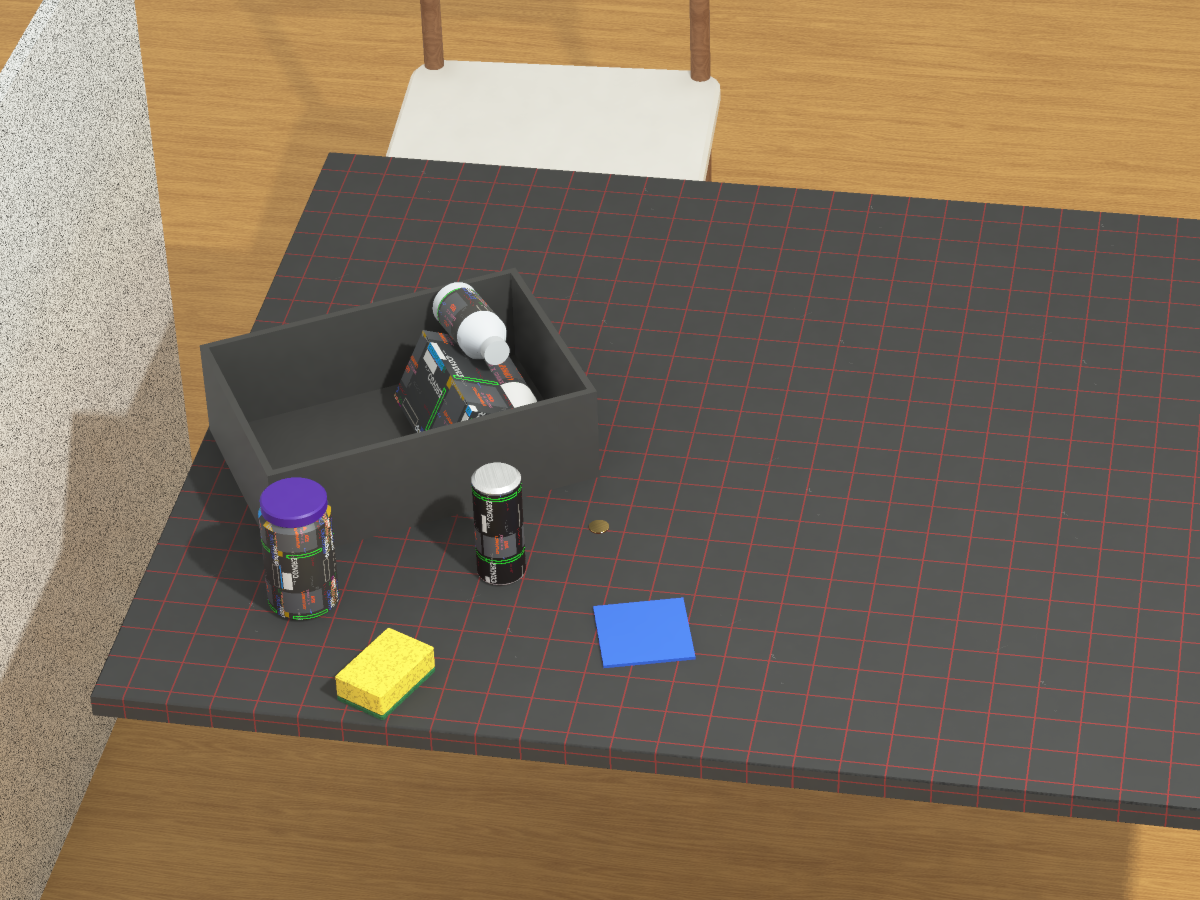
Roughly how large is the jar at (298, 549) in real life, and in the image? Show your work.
Physical size ≈ 15.6 cm
Edges: (290, 478), (306, 619)
Apparent size = √((306 − 290)² + (619 − 478)²) = 142 px
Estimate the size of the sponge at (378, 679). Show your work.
Physical size ≈ 10.1 cm
Edges: (351, 705), (419, 641)
Apparent size = √((419 − 351)² + (705 − 641)²) = 93 px
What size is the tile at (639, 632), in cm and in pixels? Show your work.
Physical size ≈ 9.8 cm
Edges: (598, 637), (689, 628)
Apparent size = √((689 − 598)² + (637 − 628)²) = 91 px
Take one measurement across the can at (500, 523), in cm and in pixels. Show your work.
Physical size ≈ 5.2 cm
Edges: (474, 525), (523, 522)
Apparent size = √((523 − 474)² + (525 − 522)²) = 49 px
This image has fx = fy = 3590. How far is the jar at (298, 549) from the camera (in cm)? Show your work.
Distance from the camera = focal length × physical size ÷ apparent size = 3590 × 15.6 ÷ 142 = 394.4 cm
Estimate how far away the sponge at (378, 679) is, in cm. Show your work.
Distance from the camera = focal length × physical size ÷ apparent size = 3590 × 10.1 ÷ 93 = 389.9 cm
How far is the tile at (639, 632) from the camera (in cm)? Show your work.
Distance from the camera = focal length × physical size ÷ apparent size = 3590 × 9.8 ÷ 91 = 386.6 cm
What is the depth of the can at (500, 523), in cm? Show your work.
Distance from the camera = focal length × physical size ÷ apparent size = 3590 × 5.2 ÷ 49 = 381.0 cm
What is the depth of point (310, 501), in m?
3.785
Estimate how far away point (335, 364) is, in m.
4.127
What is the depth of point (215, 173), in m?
5.730
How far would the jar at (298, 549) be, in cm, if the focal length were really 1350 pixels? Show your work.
Distance from the camera = focal length × physical size ÷ apparent size = 1350 × 15.6 ÷ 142 = 148.3 cm
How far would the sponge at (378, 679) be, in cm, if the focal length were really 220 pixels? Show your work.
Distance from the camera = focal length × physical size ÷ apparent size = 220 × 10.1 ÷ 93 = 23.9 cm
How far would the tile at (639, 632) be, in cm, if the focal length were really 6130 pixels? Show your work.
Distance from the camera = focal length × physical size ÷ apparent size = 6130 × 9.8 ÷ 91 = 660.2 cm
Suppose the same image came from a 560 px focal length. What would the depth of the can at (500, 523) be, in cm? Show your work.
Distance from the camera = focal length × physical size ÷ apparent size = 560 × 5.2 ÷ 49 = 59.4 cm
